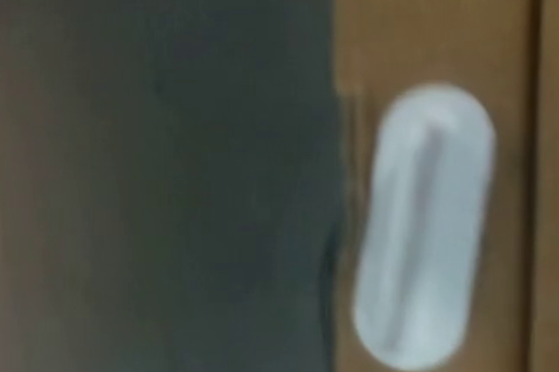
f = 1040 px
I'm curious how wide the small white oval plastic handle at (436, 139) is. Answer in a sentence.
From the image, the width of the small white oval plastic handle at (436, 139) is estimated at 15 mm.
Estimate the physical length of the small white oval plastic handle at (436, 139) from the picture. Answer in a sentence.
The real-world length of the small white oval plastic handle at (436, 139) comes to approximately 37 mm.
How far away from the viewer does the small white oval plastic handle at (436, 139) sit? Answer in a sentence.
The small white oval plastic handle at (436, 139) is at a depth of 131 mm.
